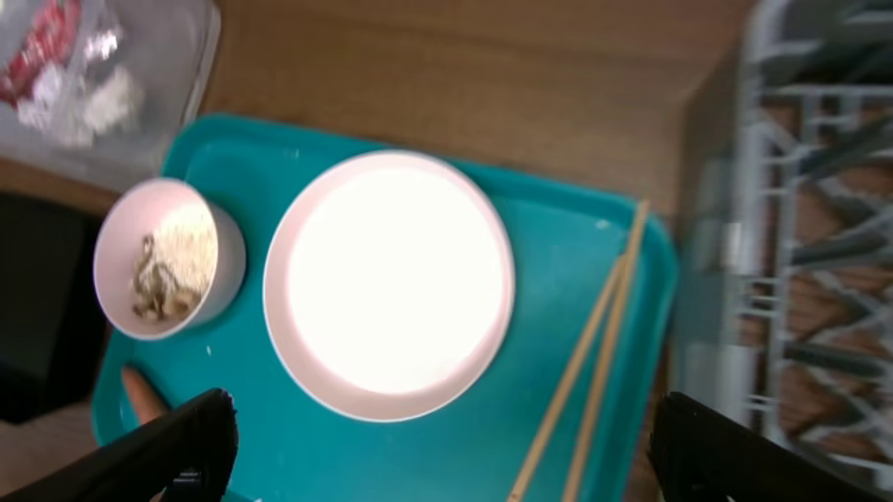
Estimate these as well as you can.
On the horizontal axis of the image, the gripper is positioned relative to the teal tray at [317, 455] on the right.
Of the bowl at [159, 195] and the plate at [388, 271], the object closer to the gripper's fingertips is the plate.
Vertical direction of the plate at [388, 271] from the teal tray at [317, 455] in the frame: up
